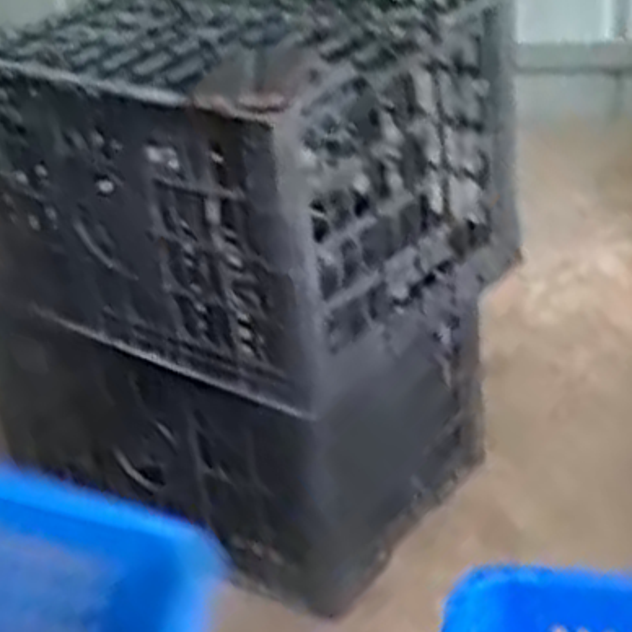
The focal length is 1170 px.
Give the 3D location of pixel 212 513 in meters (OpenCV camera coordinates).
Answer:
(-0.118, 0.227, 1.331)

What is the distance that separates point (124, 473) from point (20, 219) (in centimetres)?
31.0

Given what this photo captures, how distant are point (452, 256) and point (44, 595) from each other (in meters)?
0.533

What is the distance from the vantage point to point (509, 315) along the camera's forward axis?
1.657 m

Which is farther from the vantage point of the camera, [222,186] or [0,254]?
[0,254]

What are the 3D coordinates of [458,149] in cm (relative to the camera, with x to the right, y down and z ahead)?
(14.1, -16.4, 118.8)

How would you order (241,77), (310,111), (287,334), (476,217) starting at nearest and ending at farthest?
(310,111) < (287,334) < (476,217) < (241,77)

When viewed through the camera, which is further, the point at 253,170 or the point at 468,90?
the point at 468,90

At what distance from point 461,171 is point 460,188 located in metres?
0.016

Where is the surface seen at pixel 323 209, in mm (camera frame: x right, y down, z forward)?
(6, -94, 1049)

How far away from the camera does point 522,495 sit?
138.6 cm

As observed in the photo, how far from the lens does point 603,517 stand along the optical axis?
1.369 m

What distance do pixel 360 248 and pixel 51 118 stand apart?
1.200 ft

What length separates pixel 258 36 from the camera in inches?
54.67

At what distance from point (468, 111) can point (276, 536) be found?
52.5 centimetres

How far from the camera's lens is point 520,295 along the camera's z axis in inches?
67.78

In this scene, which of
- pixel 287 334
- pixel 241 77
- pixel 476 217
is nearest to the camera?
pixel 287 334

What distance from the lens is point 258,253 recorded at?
1065 mm

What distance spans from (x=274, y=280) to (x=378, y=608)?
1.199 ft

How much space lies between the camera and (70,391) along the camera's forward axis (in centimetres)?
130.9

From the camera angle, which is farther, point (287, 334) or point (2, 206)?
point (2, 206)

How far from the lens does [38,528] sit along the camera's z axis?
89.9cm

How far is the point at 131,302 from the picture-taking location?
1171 millimetres
